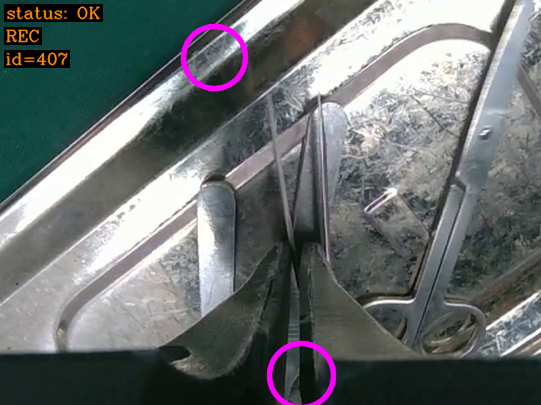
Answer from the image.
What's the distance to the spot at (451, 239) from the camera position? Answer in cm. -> 15.4 cm
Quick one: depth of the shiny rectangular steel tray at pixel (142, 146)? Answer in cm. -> 13.6 cm
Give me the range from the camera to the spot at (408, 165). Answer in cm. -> 14.2 cm
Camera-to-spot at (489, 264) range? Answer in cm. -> 16.0 cm
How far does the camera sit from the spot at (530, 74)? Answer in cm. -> 13.1 cm
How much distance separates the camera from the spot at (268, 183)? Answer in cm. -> 14.3 cm
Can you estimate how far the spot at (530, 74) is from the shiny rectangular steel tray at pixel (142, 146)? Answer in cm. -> 11.1 cm
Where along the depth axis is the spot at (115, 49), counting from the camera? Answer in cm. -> 12.4 cm
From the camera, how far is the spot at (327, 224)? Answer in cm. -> 14.6 cm
